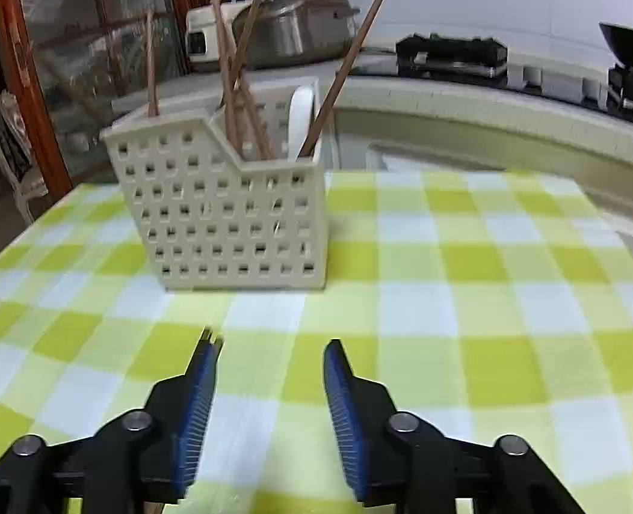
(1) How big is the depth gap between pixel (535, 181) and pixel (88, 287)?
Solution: approx. 10.7 centimeters
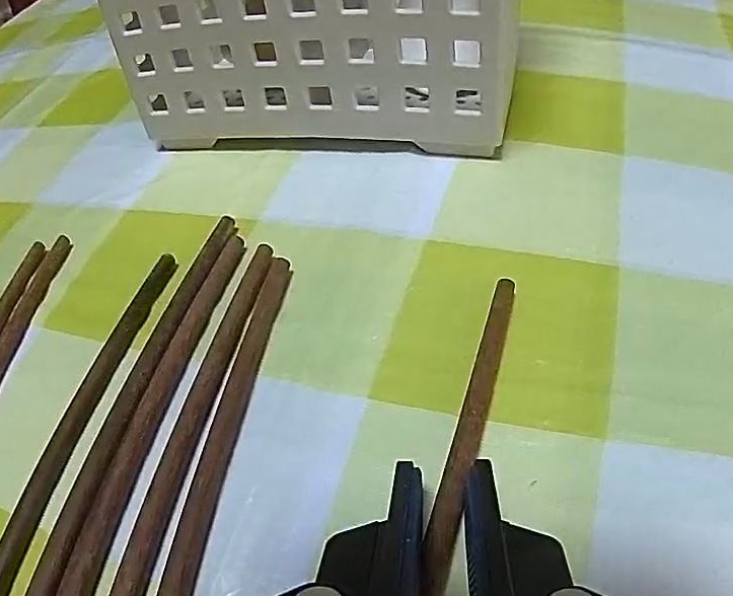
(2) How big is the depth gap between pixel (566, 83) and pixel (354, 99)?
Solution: approx. 3.7 centimeters
